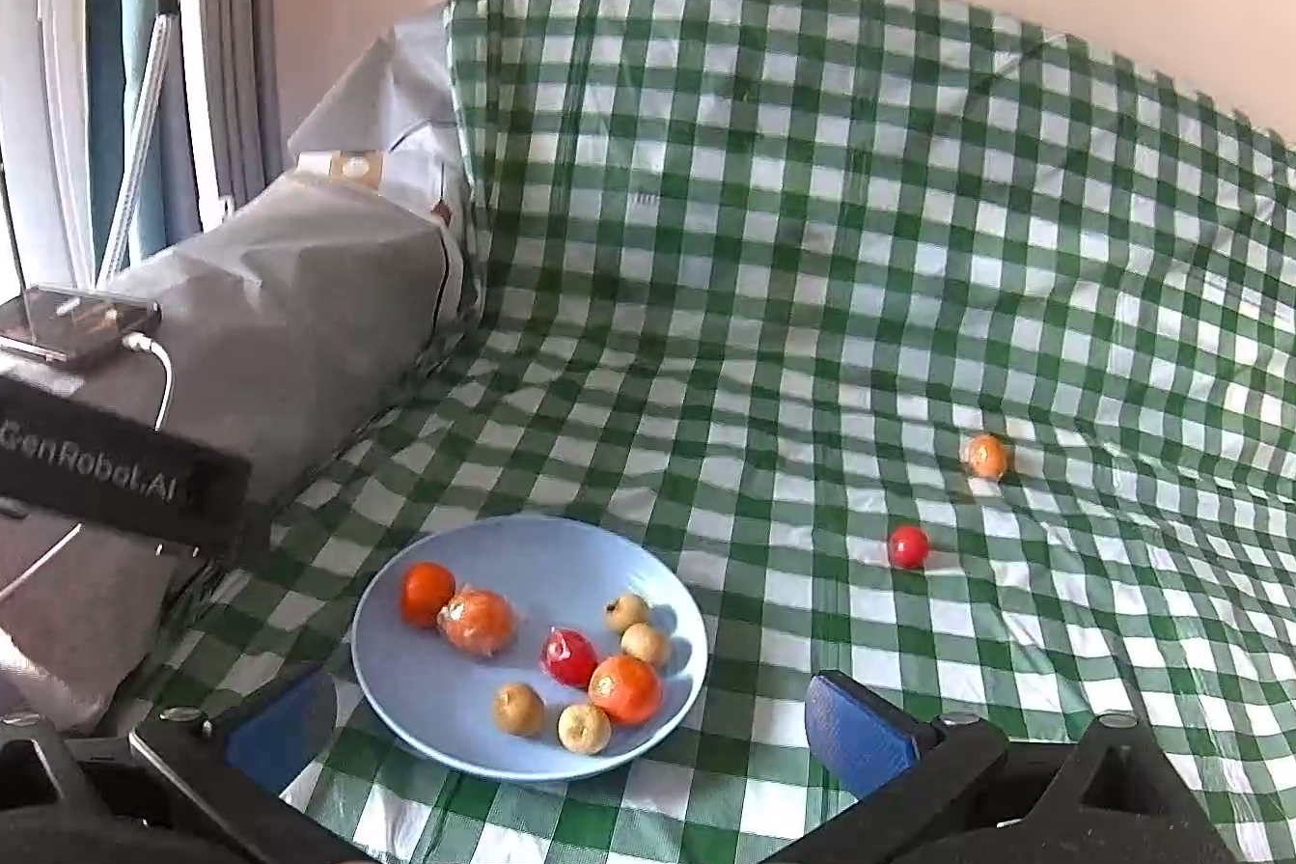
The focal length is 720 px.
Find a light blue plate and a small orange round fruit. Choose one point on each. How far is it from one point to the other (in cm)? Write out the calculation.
Light blue plate: pixel (560, 572), depth: about 45.5 cm
Small orange round fruit: pixel (426, 581), depth: about 40.1 cm
Difference across the image: about 7.5 cm
Depth difference = 45.5 - 40.1 = 5.4 cm
Distance = sqrt(difference across the image^2 + depth difference^2) = sqrt(7.5^2 + 5.4^2) = 9.2 cm
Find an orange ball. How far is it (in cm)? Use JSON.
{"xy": [983, 455], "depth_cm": 57.1}
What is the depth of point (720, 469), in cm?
56.9
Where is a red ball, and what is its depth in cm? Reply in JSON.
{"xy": [908, 542], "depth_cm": 48.0}
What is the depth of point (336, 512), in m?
0.49
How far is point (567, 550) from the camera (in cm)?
46.2
